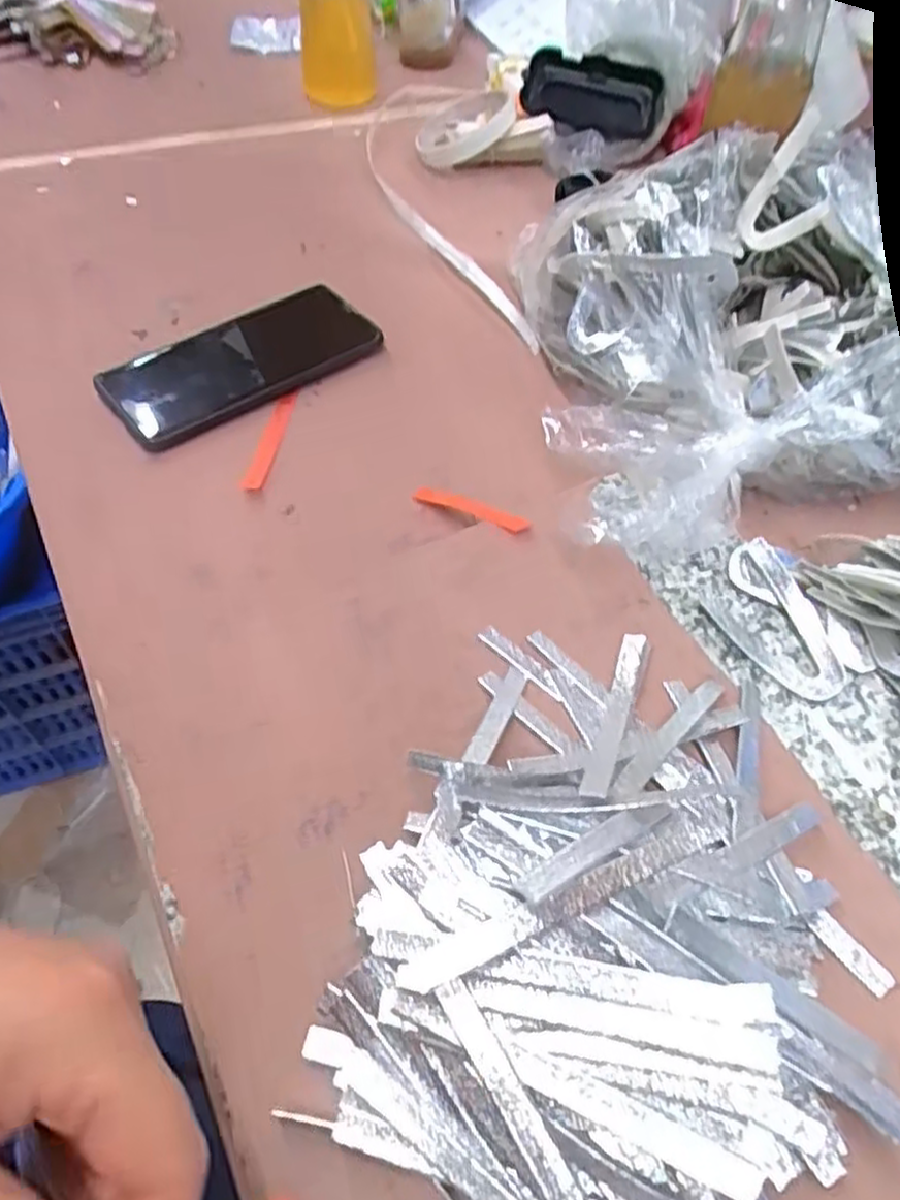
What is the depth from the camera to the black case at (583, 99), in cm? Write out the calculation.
Edge pixels: (524, 73), (662, 110)
Real size parallel to the image plane ≈ 11.2 cm
Size in pixels = sqrt((662 - 524)^2 + (110 - 73)^2) = 143 px
Focal length ≈ 770 px
Distance from the camera = focal length * real size / size in pixels = 770 * 11.2 / 143 = 60.3 cm
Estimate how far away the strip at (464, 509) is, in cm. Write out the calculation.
Edge pixels: (416, 491), (529, 529)
Real size parallel to the image plane ≈ 6.1 cm
Size in pixels = sqrt((529 - 416)^2 + (529 - 491)^2) = 119 px
Distance from the camera = focal length * real size / size in pixels = 770 * 6.1 / 119 = 39.5 cm
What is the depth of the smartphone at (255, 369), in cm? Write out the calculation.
Edge pixels: (118, 420), (365, 316)
Real size parallel to the image plane ≈ 16.4 cm
Size in pixels = sqrt((365 - 118)^2 + (420 - 316)^2) = 268 px
Distance from the camera = focal length * real size / size in pixels = 770 * 16.4 / 268 = 47.1 cm
